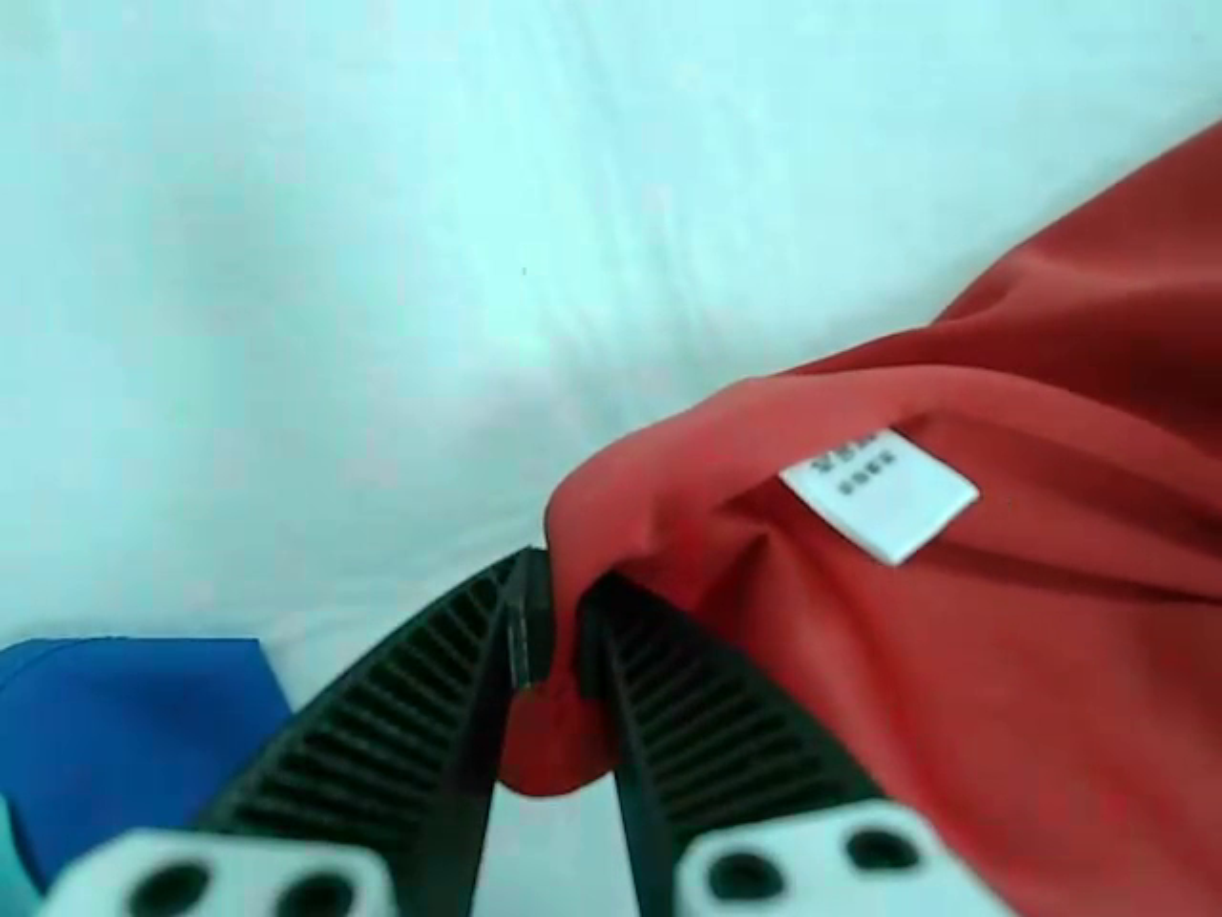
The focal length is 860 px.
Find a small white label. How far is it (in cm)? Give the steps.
Location: (877, 495)
Opposite edges: (843, 532), (912, 441)
Apparent size = √((912 − 843)² + (532 − 441)²) = 114 px
Actual size ≈ 1.8 cm
Depth = focal length × actual size ÷ apparent size = 860 × 1.8 ÷ 114 = 13.6 cm
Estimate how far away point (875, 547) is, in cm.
13.6
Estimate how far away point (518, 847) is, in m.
0.18
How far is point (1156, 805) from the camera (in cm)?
13.7
